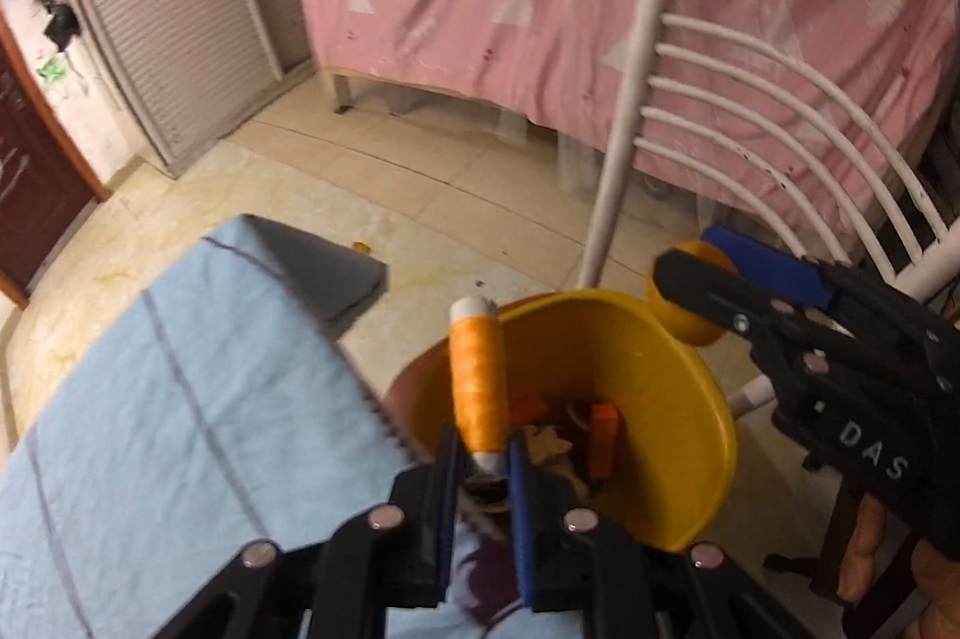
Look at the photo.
How far are the orange marker-like stick at column 476, row 341 and the yellow bin at column 595, row 347 from each other in cm? Round it. Answer: Approximately 27 centimetres.
Work out how far the yellow bin is from the camera's viewpoint. I need it in cm. Round it. Answer: Approximately 37 centimetres.
From the camera, how far is the light blue cloth at column 213, row 425 in cm? Round it. Answer: Approximately 17 centimetres.
From the camera, how far is the orange marker-like stick in cm? Round it. Answer: Approximately 13 centimetres.
